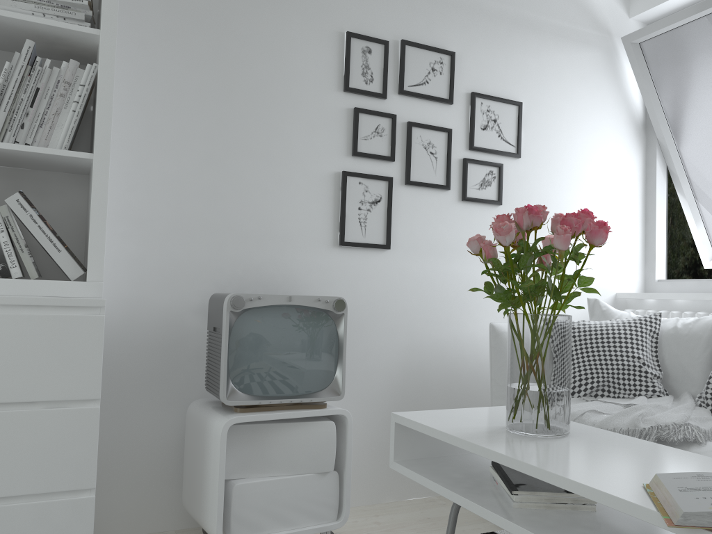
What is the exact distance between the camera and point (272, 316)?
199cm

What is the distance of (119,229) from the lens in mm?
2147

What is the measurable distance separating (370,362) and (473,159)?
1.03m

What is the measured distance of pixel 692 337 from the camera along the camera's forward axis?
2417mm

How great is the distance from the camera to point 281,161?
7.92 feet

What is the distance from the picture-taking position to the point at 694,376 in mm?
2355

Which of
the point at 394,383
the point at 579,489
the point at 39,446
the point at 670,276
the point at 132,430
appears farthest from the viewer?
the point at 670,276

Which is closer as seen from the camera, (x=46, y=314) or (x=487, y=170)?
(x=46, y=314)

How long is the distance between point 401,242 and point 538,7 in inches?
55.4

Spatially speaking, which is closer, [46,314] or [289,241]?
[46,314]

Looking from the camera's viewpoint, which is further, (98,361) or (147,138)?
(147,138)

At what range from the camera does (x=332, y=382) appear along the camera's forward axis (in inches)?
81.7

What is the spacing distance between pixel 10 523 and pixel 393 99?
203cm

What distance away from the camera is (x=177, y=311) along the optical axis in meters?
2.22

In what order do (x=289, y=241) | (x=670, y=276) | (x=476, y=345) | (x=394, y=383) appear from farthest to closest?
(x=670, y=276), (x=476, y=345), (x=394, y=383), (x=289, y=241)

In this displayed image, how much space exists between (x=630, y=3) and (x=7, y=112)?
3053mm

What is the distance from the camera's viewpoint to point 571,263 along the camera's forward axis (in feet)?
10.0

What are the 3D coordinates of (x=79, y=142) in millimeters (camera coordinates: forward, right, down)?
(2096, -940, -424)

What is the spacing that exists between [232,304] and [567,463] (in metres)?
1.06

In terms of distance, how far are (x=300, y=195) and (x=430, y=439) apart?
109cm

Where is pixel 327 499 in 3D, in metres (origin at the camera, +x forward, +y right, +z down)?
(2.05, -0.09, 0.77)

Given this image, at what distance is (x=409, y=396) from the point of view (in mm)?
2632

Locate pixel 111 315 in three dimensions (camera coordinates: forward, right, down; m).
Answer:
(2.13, -0.84, 0.17)
